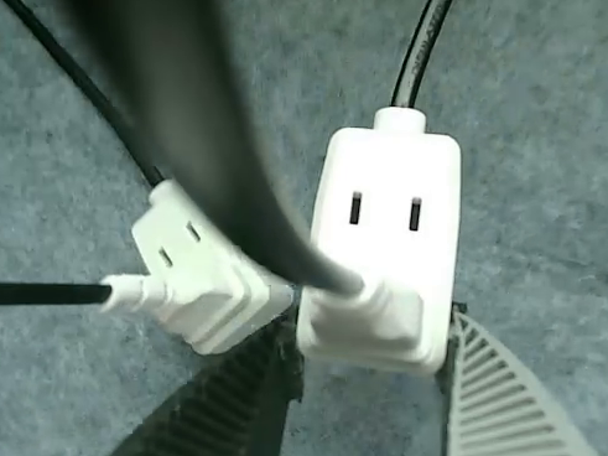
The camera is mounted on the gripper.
Query: What is the distance between the camera and the broad outlet block at (388, 219), in m?
Result: 0.107 m or so.
Query: Order the spot at (117, 182) and the spot at (457, 433) by distance to the camera: which is closest?
Result: Pretty sure it's the spot at (457, 433).
Query: how far away is the spot at (457, 433) from the broad outlet block at (388, 219)
Answer in m.
Result: ~0.040 m
Query: Which object has the greater depth, the spot at (6, 66) or the spot at (430, 392)?
Result: The spot at (6, 66) is further away.
Query: Work out how far the spot at (597, 316) is from the camera's viewpoint. Answer in m.
Result: Roughly 0.138 m from the viewpoint.
Query: Camera distance of the spot at (343, 73), in m?
Result: 0.174 m from the camera.
Query: Please tell me the depth of the spot at (467, 188) as seen from the camera. Answer in m.
Result: Roughly 0.155 m from the viewpoint.
